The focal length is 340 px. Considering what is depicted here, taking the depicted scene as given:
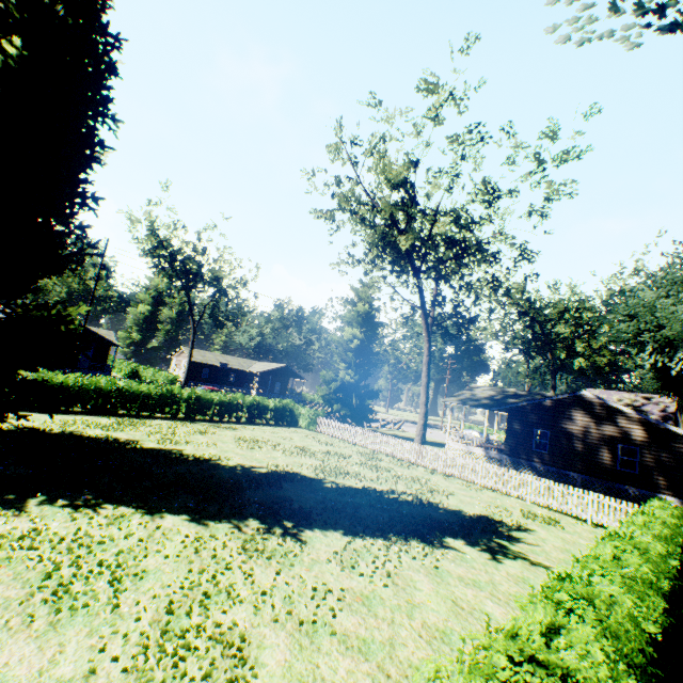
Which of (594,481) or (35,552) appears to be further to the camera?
(594,481)

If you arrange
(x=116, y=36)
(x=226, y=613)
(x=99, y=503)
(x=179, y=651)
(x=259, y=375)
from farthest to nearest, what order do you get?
(x=259, y=375) → (x=116, y=36) → (x=99, y=503) → (x=226, y=613) → (x=179, y=651)

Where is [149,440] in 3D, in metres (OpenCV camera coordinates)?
(-9.33, 4.81, 16.64)

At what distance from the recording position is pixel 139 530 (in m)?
7.98

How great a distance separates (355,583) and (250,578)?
2.24 metres

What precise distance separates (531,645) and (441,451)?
58.9 ft

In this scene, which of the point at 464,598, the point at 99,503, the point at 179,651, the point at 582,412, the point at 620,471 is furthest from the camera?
the point at 582,412

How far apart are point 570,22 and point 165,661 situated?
14.8 m

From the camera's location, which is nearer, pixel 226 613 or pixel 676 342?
pixel 226 613

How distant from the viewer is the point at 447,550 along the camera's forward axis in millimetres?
9852

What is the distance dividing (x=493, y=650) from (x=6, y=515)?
9.90 meters

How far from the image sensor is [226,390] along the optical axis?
67500 mm

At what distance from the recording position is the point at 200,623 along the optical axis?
211 inches

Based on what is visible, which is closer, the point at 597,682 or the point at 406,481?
the point at 597,682

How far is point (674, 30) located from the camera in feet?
22.8

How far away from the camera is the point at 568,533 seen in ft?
43.9

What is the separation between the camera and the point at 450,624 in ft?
21.3

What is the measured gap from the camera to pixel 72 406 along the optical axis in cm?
2034

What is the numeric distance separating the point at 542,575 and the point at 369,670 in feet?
21.9

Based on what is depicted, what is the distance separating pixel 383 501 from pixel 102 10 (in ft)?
74.7

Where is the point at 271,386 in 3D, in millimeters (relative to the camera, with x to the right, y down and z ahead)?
(-13944, 9048, 68125)

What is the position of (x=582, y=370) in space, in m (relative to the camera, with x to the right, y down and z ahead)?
(28.69, 3.50, 40.72)

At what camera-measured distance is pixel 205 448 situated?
1694cm
